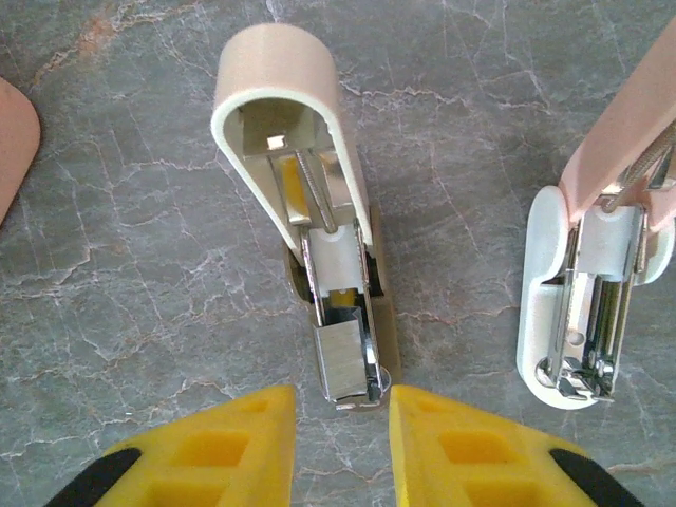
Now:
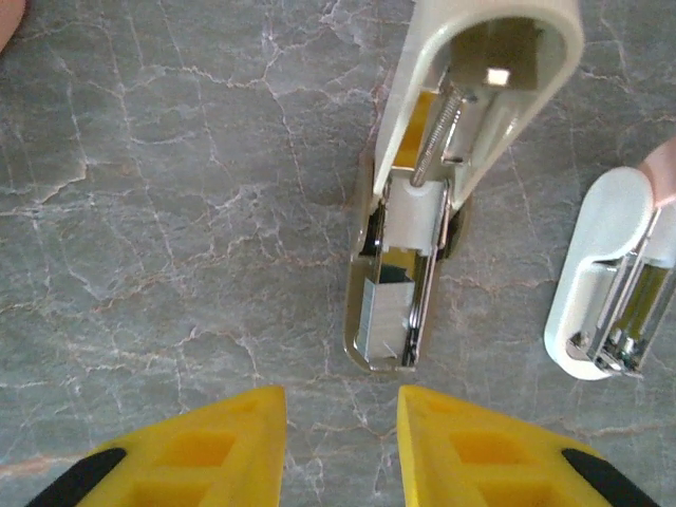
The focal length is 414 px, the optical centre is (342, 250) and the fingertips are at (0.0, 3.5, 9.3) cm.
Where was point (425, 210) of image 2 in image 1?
[346, 252]
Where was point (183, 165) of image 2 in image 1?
[161, 239]
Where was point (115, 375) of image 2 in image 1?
[125, 428]
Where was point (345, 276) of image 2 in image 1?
[307, 321]
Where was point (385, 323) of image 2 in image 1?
[338, 363]
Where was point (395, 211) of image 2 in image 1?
[320, 258]
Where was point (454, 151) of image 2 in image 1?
[341, 197]
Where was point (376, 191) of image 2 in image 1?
[289, 245]
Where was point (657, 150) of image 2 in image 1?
[567, 166]
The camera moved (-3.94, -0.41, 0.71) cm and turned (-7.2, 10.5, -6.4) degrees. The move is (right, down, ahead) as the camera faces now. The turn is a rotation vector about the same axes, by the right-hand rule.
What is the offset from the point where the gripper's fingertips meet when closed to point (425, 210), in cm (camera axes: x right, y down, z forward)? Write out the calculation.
In image 1: (346, 252)
Lens distortion: small
Without the rotation = (346, 252) rotated by (7.2, -10.5, 6.4) degrees = (272, 195)
Disparity in x = 272 − 425 = -153 px
Pixels from centre = 272 − 342 = -70 px
Depth = (focal length × move right − pixels from centre × move ahead) ÷ disparity = (414 × (-3.94) − (-70) × 0.71) ÷ (-153) = (-1631.16 − (-49.7)) ÷ (-153) = -1581.46 ÷ (-153) = 10.3 cm
Right of the camera = (x − centre x) × depth ÷ focal length = (425 − 342) × 10.3 ÷ 414 = 2.1 cm
Down from the camera = (y − centre y) × depth ÷ focal length = (210 − 250) × 10.3 ÷ 414 = -1.0 cm
From the fingertips = (right, down, depth) − fingertips = (2.1, -1.0, 10.3) − (0.0, 3.5, 9.3) = (2.1, -4.5, 1.0) cm
Between the fingers? no
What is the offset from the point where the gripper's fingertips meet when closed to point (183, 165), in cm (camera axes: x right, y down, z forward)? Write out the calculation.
In image 1: (161, 239)
Lens distortion: small
Without the rotation = (161, 239) rotated by (7.2, -10.5, 6.4) degrees = (64, 155)
Disparity in x = 64 − 183 = -119 px
Pixels from centre = 64 − 342 = -278 px
Depth = (focal length × move right − pixels from centre × move ahead) ÷ disparity = (414 × (-3.94) − (-278) × 0.71) ÷ (-119) = (-1631.16 − (-197.38)) ÷ (-119) = -1433.78 ÷ (-119) = 12.0 cm
Right of the camera = (x − centre x) × depth ÷ focal length = (183 − 342) × 12.0 ÷ 414 = -4.6 cm
Down from the camera = (y − centre y) × depth ÷ focal length = (165 − 250) × 12.0 ÷ 414 = -2.5 cm
From the fingertips = (right, down, depth) − fingertips = (-4.6, -2.5, 12.0) − (0.0, 3.5, 9.3) = (-4.6, -6.0, 2.7) cm
Between the fingers? no
